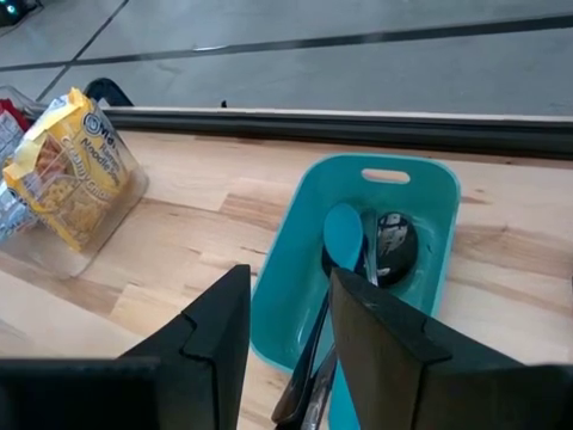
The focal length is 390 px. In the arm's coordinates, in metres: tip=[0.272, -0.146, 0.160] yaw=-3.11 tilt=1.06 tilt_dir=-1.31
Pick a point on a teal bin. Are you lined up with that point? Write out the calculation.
Teal bin: at (407, 185)
Going straight down, the gripper lands at: (379, 408)
Error right in the image ≈ 0.050 m
Error up in the image ≈ 0.132 m
Image right, in the arm's axes = (cos(yaw), sin(yaw)) = (cos(-3.11), sin(-3.11)) = (-1.000, -0.032)
Image up, in the arm's axes = (-sin(yaw), cos(yaw)) = (0.032, -1.000)
Move = error right × image right + error up × image up = 0.050 × (-1.000, -0.032) + 0.132 × (0.032, -1.000) = (-0.046, -0.134) m
Target = tip + move = (0.272, -0.146) + (-0.046, -0.134) = (0.226, -0.280) m
Distance to move = √((-0.046)² + (-0.134)²) = 0.142 m
Lined up (within 0.02 m)? 0.142 ≥ 0.02, so no
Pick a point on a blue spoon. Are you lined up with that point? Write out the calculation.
Blue spoon: at (344, 234)
Going straight down, the gripper lands at: (379, 408)
Error right in the image ≈ 0.000 m
Error up in the image ≈ 0.113 m
Image right, in the arm's axes = (cos(yaw), sin(yaw)) = (cos(-3.11), sin(-3.11)) = (-1.000, -0.032)
Image up, in the arm's axes = (-sin(yaw), cos(yaw)) = (0.032, -1.000)
Move = error right × image right + error up × image up = 0.000 × (-1.000, -0.032) + 0.113 × (0.032, -1.000) = (0.004, -0.113) m
Target = tip + move = (0.272, -0.146) + (0.004, -0.113) = (0.276, -0.259) m
Distance to move = √(0.004² + (-0.113)²) = 0.113 m
Lined up (within 0.02 m)? 0.113 ≥ 0.02, so no
